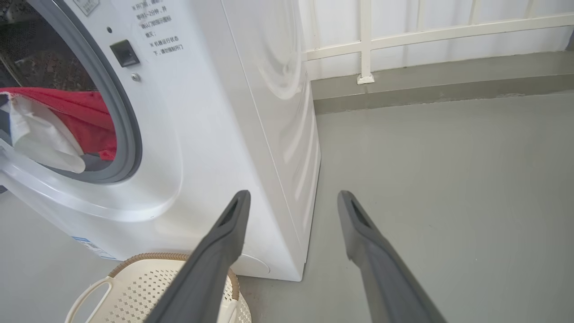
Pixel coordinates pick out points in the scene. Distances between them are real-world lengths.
The distance of the point at (214, 13) from the point at (451, 266) is about 0.558 meters.
The estimated depth of the point at (451, 266) from the camera is 0.421 meters.
In this image, the depth of the point at (328, 72) is roughly 1.119 meters.
In the real scene, the point at (177, 98) and the point at (328, 72) are separated by 1.042 meters, point to point.
In the real scene, the point at (236, 32) and the point at (307, 102) are separated by 0.360 meters, point to point.
Along the camera's viewing axis, the point at (307, 102) is 0.560 meters out.
From the lens, the point at (236, 32) is about 0.216 meters away.
Relative to the camera, the point at (214, 13) sits at a depth of 0.183 meters.
